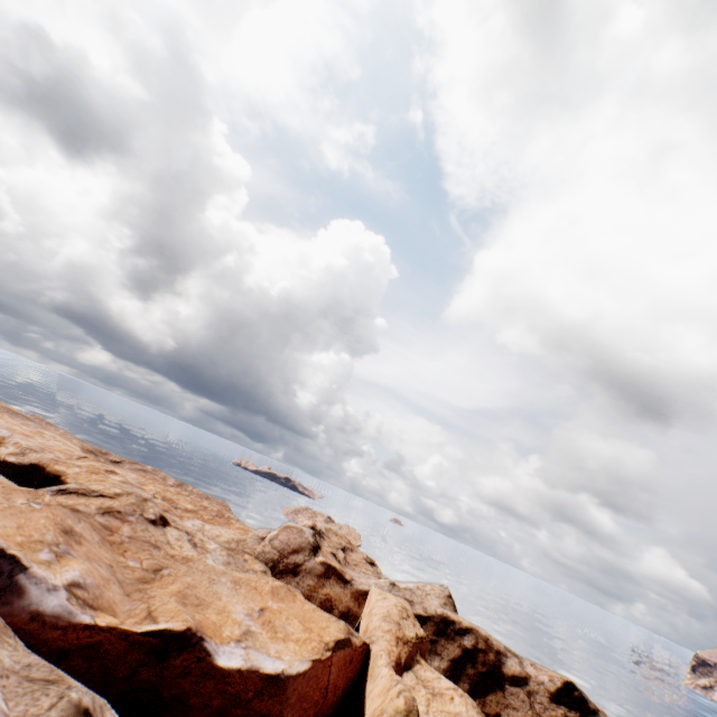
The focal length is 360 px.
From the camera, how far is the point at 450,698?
2534 centimetres

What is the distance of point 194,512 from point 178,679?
109 ft

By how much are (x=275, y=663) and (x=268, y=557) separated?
79.3ft

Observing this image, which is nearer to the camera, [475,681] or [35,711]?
[35,711]

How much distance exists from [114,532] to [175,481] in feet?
103

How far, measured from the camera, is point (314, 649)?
2205 centimetres

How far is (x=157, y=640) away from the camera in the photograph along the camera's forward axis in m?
16.3

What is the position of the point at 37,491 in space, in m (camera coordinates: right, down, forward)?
(-17.63, 7.29, 19.69)

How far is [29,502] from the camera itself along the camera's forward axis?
717 inches

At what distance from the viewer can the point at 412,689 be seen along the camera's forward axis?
82.4ft

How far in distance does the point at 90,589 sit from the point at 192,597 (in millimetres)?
7574

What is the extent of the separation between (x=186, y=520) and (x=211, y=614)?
24.7 meters

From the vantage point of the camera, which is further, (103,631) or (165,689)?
(165,689)

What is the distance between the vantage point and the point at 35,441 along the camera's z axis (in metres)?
34.2

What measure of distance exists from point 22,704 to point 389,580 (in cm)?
3810

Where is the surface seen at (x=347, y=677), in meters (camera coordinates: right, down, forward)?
(-0.72, 21.55, 24.23)

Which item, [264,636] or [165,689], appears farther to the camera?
[264,636]

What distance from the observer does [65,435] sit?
4391 centimetres

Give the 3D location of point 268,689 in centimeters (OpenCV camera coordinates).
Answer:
(-456, 1675, 1814)

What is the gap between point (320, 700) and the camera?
2184 centimetres

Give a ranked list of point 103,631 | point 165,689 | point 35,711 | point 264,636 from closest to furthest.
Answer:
1. point 35,711
2. point 103,631
3. point 165,689
4. point 264,636

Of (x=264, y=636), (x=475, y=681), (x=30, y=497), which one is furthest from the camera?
(x=475, y=681)

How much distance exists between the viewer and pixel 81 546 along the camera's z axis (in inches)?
738
